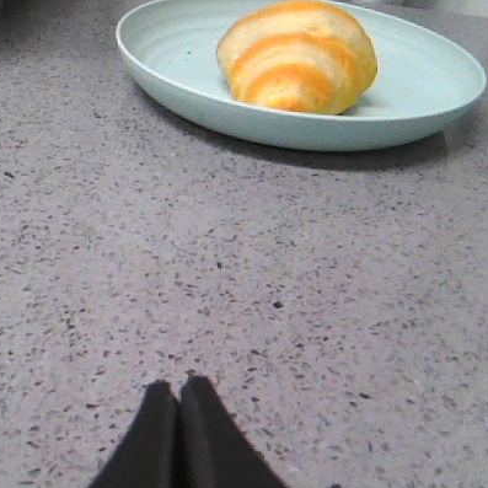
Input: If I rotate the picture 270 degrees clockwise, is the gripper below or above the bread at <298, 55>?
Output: below
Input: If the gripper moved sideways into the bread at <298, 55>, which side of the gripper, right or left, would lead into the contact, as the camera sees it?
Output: right
